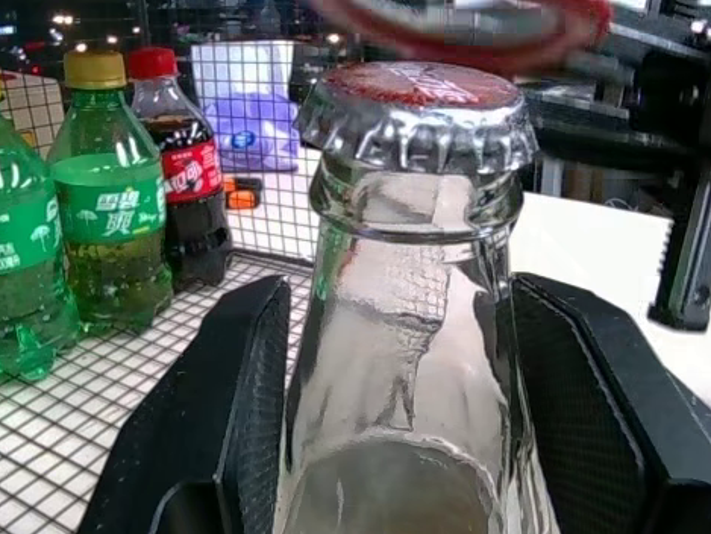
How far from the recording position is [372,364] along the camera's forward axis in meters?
0.09

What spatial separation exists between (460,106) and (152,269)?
30.3 cm

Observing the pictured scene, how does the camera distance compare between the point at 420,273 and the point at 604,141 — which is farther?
the point at 604,141

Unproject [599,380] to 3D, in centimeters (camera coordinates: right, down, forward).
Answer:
(2.9, 1.3, 7.1)

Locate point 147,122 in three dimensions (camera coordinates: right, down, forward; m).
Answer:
(-0.127, -0.088, 0.361)

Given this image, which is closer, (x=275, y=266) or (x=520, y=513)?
(x=520, y=513)

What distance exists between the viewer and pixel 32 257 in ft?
0.93

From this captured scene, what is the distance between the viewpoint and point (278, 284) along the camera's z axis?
106 mm

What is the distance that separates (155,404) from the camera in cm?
6.9

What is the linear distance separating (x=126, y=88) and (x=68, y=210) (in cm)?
7.8

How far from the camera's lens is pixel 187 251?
0.39 m

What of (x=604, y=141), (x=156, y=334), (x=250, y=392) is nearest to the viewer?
(x=250, y=392)

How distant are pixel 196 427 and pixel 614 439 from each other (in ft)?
0.15

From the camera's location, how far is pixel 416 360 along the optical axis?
8.9 cm

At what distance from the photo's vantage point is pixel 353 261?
0.295 ft

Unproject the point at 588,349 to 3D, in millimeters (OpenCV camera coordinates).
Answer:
(30, 11, 77)

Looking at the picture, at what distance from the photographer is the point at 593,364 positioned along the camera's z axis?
7.4cm

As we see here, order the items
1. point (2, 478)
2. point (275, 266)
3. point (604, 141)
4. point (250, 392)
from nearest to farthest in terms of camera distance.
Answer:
point (250, 392)
point (604, 141)
point (2, 478)
point (275, 266)

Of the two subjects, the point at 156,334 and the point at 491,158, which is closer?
the point at 491,158

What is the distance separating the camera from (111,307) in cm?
34.3

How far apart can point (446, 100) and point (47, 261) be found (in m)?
0.27
